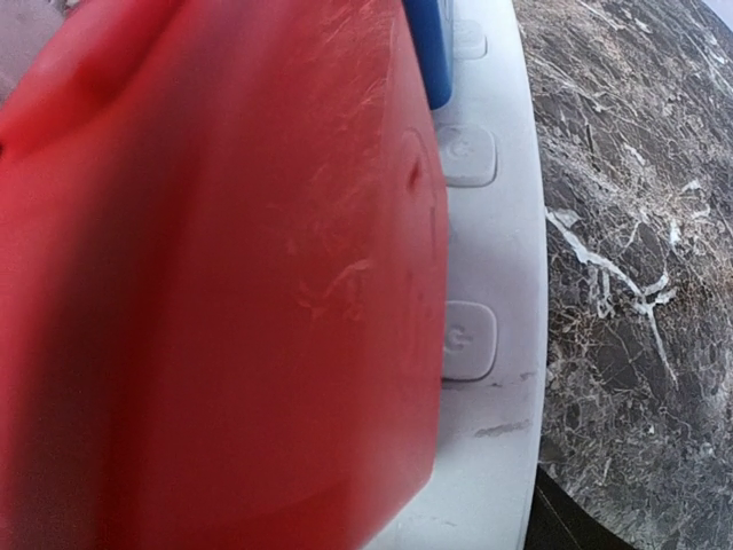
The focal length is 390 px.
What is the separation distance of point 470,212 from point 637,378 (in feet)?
0.437

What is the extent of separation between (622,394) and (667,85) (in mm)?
200

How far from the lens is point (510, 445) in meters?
0.064

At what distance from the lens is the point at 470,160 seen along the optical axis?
86 mm

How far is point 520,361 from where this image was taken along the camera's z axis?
0.070 m

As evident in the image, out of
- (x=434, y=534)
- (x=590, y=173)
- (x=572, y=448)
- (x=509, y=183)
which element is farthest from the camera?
(x=590, y=173)

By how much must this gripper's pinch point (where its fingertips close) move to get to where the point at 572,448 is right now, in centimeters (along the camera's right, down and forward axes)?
(8.9, 2.0, 4.1)

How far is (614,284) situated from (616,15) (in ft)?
0.644

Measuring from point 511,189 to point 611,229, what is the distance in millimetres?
109

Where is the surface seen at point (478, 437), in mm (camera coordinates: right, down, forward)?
(22, 30, 66)

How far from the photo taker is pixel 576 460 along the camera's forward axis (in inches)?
5.28

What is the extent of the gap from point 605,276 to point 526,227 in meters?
0.102

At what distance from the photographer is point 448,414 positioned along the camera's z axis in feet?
0.225

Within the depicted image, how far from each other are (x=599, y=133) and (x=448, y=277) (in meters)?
0.152

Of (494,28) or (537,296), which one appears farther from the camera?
(494,28)

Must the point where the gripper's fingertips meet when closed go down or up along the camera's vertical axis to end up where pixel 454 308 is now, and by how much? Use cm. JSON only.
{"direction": "up", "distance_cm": 4.5}

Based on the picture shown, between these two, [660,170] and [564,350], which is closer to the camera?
[564,350]

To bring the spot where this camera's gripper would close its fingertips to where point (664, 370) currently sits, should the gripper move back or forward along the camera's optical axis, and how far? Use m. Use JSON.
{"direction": "forward", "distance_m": 0.051}

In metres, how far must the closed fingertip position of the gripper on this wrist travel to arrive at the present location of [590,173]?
0.162

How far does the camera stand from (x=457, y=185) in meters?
0.086

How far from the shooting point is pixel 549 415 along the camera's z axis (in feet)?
0.449

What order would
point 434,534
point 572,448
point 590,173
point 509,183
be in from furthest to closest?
point 590,173
point 572,448
point 509,183
point 434,534

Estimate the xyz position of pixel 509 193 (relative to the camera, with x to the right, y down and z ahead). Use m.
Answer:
(0.034, -0.019, 0.082)

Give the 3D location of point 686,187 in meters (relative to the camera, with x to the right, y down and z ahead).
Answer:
(0.188, -0.050, 0.165)

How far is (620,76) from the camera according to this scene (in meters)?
0.174

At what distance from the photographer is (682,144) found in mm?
170

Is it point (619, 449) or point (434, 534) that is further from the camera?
point (619, 449)
